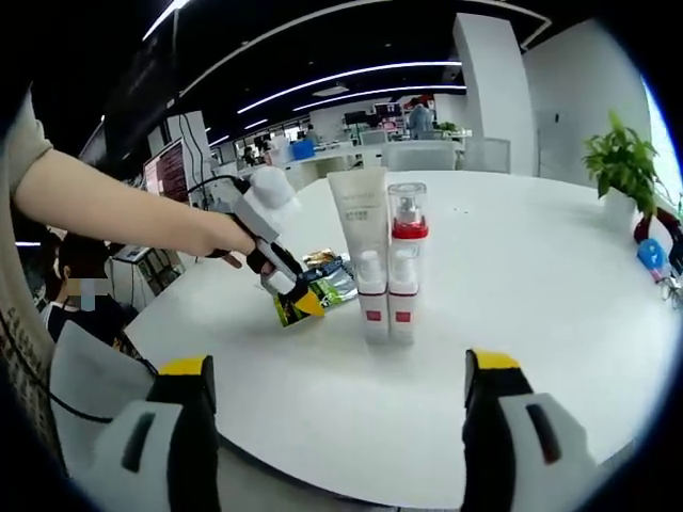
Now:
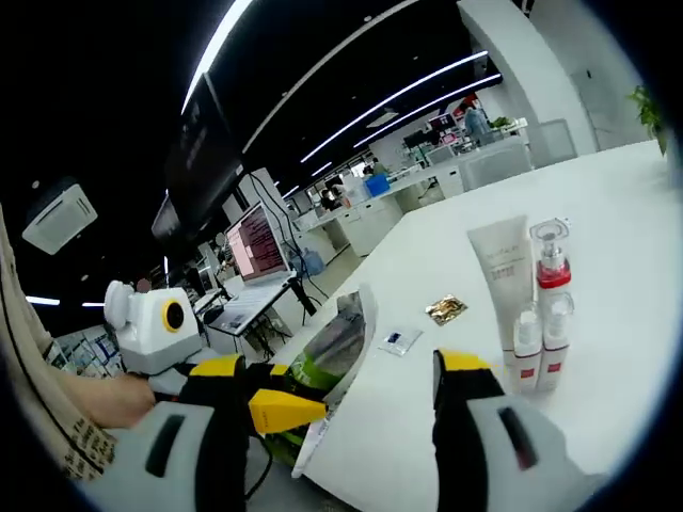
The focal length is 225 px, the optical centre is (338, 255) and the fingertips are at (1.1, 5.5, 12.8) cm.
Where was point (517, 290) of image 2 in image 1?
[368, 234]
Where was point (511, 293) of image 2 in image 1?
[362, 235]
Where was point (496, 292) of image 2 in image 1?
[348, 232]
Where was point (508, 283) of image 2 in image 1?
[360, 226]
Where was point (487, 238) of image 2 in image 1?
[345, 181]
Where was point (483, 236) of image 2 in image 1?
[342, 179]
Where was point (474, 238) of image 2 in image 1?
[333, 179]
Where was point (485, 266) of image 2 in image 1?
[340, 206]
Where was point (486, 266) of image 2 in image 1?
[341, 206]
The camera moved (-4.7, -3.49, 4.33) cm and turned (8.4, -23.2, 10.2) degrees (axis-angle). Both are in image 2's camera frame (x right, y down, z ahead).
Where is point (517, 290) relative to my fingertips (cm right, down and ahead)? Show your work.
In image 1: (368, 234)
Lens distortion: too large to triangulate
Depth ≈ 15.8 cm
Right of the camera ≈ 16.6 cm
Down from the camera ≈ 3.3 cm
Offset = (right, down, depth) − fingertips = (16.6, 3.3, 15.8) − (1.1, 5.5, 12.8) = (15.5, -2.2, 3.0) cm
Would closing now pinch that exact spot? no
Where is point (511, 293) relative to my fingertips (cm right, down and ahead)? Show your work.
In image 1: (362, 235)
Lens distortion: too large to triangulate
Depth ≈ 16.2 cm
Right of the camera ≈ 16.2 cm
Down from the camera ≈ 3.6 cm
Offset = (right, down, depth) − fingertips = (16.2, 3.6, 16.2) − (1.1, 5.5, 12.8) = (15.1, -1.9, 3.4) cm
Would closing now pinch that exact spot? no
